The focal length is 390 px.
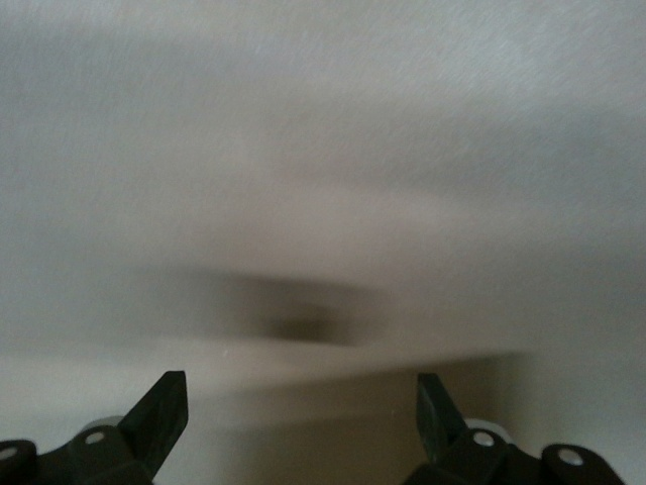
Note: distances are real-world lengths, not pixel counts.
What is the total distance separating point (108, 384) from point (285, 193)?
13.6cm

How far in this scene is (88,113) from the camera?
14.2cm

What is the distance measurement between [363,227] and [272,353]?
78mm

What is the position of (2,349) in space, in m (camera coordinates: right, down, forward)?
(-0.153, 0.048, 0.184)

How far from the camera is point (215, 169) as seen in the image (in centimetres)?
15.3

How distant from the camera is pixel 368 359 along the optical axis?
0.197 metres

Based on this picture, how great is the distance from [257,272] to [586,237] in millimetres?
147

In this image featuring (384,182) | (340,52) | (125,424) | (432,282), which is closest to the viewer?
(125,424)

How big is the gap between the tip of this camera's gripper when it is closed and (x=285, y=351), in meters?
0.031

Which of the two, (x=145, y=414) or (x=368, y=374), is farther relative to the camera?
(x=368, y=374)

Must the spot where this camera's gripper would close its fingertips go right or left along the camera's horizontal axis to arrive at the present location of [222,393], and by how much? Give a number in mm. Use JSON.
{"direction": "left", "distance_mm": 43}

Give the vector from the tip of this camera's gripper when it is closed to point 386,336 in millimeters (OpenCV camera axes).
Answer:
(40, -18, 27)

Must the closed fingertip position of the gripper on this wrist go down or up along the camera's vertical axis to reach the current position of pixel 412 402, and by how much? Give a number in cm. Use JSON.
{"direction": "down", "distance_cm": 2.2}

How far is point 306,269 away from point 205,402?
0.095 meters

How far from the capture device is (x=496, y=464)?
95 mm

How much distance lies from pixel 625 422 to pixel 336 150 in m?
0.232

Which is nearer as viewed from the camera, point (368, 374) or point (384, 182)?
point (384, 182)

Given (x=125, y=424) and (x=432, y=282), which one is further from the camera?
(x=432, y=282)

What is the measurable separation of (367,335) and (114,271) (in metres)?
0.119

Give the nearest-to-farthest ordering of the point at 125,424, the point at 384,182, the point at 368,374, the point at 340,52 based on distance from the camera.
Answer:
the point at 125,424 → the point at 340,52 → the point at 384,182 → the point at 368,374

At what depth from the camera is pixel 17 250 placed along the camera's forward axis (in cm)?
16.3

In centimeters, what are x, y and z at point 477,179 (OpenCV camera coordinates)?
(6.2, -2.8, 15.9)

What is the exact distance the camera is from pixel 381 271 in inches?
6.91

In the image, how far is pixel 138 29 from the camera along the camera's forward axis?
13.2 centimetres

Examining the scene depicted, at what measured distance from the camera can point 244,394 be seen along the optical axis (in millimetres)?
203

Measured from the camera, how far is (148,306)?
178 mm

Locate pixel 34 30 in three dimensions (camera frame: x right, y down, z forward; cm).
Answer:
(-9.8, -7.2, 13.1)
